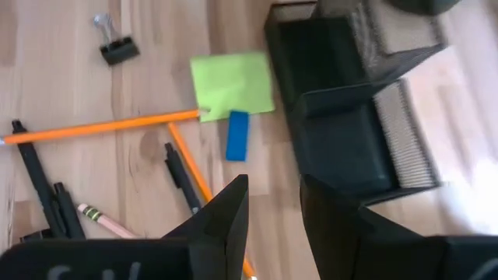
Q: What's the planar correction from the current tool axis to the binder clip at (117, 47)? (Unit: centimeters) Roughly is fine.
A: left 14cm; up 6cm
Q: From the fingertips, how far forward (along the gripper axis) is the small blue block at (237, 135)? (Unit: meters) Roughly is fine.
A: 0.14m
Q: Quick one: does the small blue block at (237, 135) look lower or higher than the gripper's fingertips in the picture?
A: higher
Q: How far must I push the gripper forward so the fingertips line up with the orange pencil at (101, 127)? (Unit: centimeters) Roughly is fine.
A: 12cm
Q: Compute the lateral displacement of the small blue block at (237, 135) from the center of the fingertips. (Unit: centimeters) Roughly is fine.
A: left 3cm
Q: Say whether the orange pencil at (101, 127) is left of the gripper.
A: yes
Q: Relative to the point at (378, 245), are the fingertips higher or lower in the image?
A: higher
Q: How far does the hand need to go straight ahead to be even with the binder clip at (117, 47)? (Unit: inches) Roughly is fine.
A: 7in
